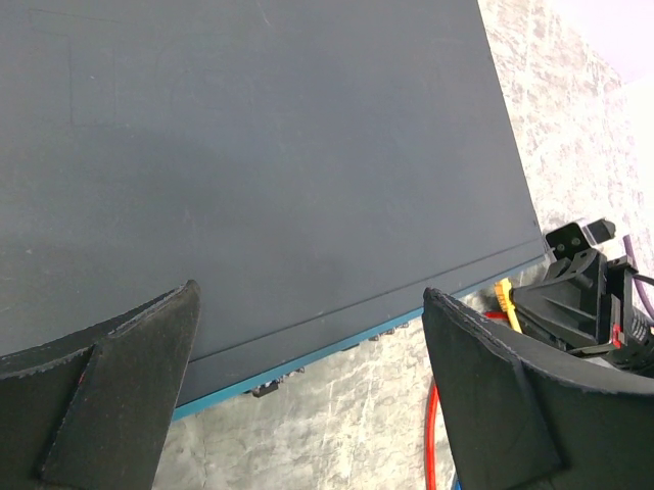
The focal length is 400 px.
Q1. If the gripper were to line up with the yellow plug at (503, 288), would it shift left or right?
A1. right

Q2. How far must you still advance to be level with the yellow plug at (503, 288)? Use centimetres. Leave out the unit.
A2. 10.5

